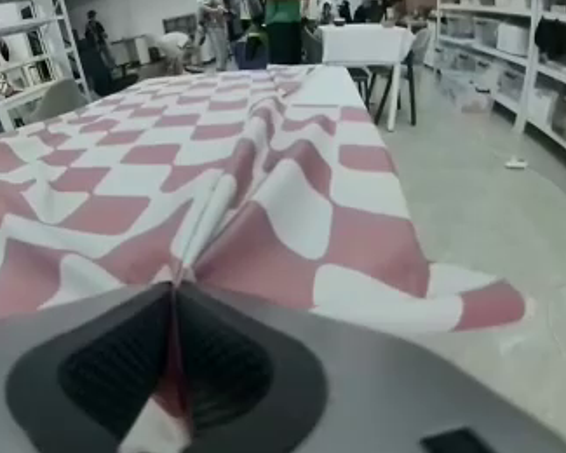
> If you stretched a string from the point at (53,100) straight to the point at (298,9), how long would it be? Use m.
I'd say 2.170 metres.
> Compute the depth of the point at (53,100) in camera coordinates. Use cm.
I'd say 102.6 centimetres.
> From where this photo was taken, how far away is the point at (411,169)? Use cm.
It's roughly 182.4 centimetres from the lens.
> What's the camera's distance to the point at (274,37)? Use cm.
Its depth is about 200.9 centimetres.
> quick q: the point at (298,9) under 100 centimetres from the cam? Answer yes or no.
no
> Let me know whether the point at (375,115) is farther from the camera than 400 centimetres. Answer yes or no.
no
